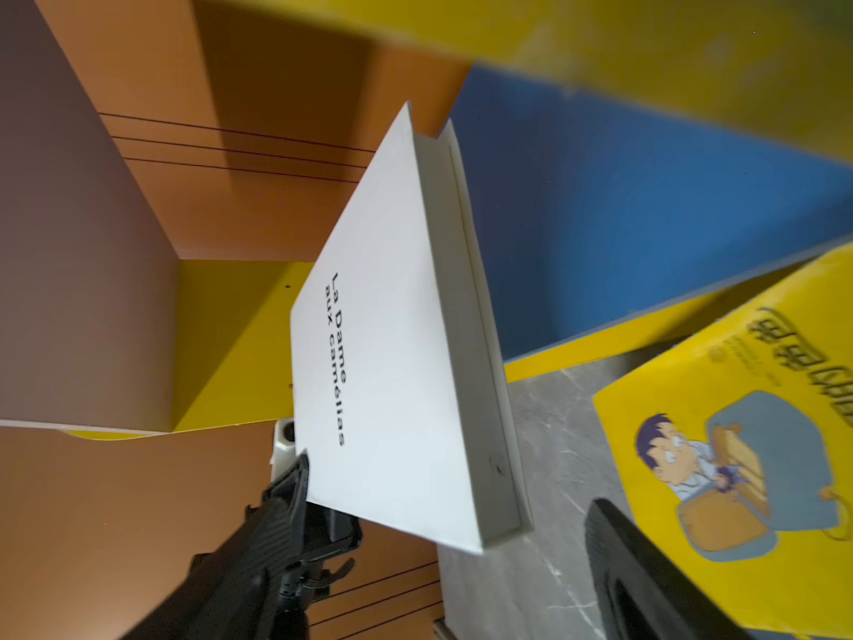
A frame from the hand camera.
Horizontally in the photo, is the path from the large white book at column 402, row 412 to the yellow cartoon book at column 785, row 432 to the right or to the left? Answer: right
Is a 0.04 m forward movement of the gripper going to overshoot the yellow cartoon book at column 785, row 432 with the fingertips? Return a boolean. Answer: false
